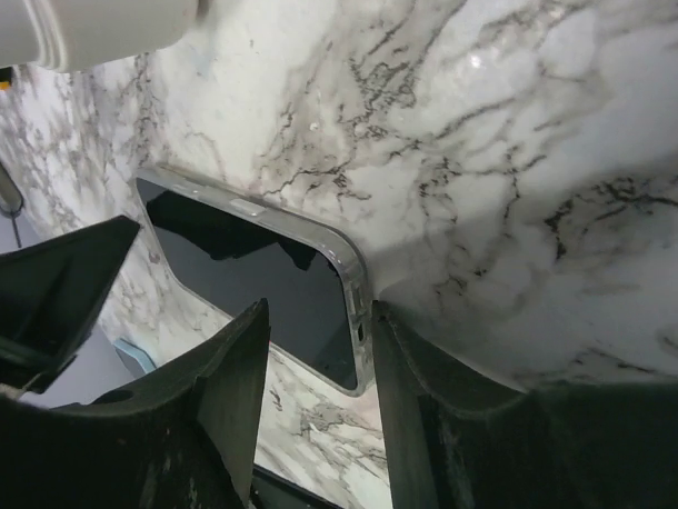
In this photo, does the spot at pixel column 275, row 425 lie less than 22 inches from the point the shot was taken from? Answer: Yes.
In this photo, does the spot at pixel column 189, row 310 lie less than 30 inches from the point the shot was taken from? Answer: Yes.
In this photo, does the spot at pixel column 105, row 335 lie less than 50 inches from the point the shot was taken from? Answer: Yes.
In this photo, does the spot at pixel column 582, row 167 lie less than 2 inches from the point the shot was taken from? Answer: No.
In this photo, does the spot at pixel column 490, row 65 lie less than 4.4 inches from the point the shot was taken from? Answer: Yes.
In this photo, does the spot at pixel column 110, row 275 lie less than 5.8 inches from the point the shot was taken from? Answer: No.
